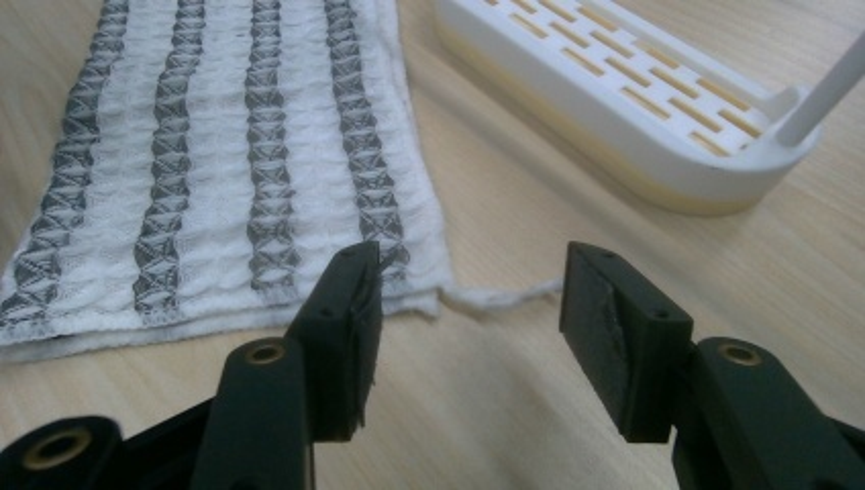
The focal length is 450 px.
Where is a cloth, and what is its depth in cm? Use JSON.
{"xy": [239, 164], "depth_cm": 16.9}
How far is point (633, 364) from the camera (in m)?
0.072
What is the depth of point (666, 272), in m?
0.145
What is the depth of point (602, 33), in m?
0.191
